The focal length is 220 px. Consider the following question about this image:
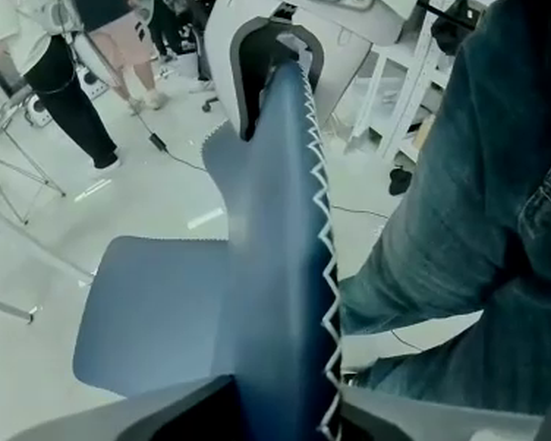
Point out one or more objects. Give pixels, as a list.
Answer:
- backrest (280,255)

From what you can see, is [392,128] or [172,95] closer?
[392,128]

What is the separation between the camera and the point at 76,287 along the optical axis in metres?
0.818

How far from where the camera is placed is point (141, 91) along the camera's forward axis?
1.990 m

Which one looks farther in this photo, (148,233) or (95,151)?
(95,151)

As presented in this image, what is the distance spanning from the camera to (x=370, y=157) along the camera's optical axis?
1.326 meters

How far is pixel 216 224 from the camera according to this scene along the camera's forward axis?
1033 mm

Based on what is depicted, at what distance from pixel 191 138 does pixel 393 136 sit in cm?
125.0

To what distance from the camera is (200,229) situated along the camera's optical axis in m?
1.019

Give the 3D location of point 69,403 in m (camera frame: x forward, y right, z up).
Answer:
(0.499, -0.891, -0.750)

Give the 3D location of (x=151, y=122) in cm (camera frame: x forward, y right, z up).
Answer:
(160.9, -96.9, 83.2)

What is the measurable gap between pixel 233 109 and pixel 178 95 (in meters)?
2.172

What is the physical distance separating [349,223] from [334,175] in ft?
1.035

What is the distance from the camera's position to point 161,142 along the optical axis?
1.359 metres

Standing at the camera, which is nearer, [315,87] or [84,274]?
[315,87]

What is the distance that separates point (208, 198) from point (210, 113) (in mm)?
883

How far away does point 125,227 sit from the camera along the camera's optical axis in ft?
3.350

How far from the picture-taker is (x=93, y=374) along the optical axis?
30.4 centimetres
